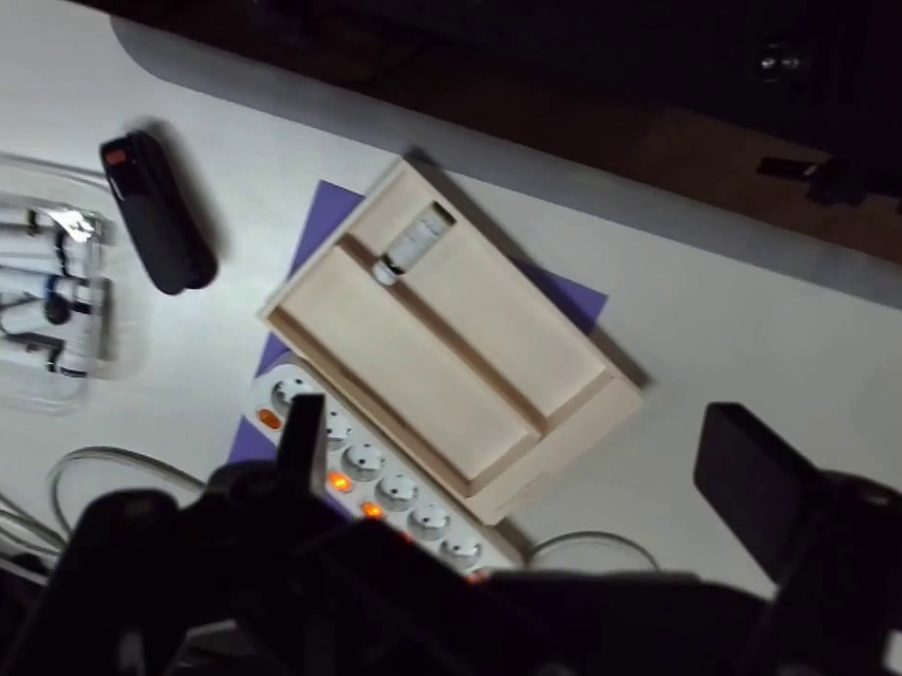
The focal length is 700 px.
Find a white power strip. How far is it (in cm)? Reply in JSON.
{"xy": [379, 486], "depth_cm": 65.3}
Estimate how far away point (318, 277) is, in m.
0.59
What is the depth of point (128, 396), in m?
0.65
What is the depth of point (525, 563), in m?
0.69
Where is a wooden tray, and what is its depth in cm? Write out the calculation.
Location: (447, 349)
Endpoints: (330, 236), (564, 464)
Apparent span = sqrt((564 - 330)**2 + (464 - 236)**2) = 327 px
Actual span ~ 29.4 cm
Distance = focal length * actual span / apparent span = 700 * 29.4 / 327 = 62.9 cm
